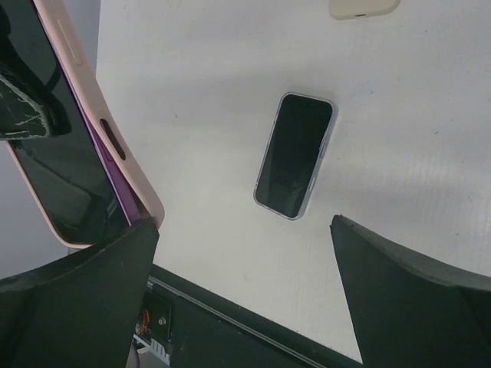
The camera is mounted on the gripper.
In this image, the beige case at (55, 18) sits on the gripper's left.
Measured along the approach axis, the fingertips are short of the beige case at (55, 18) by 4 centimeters.
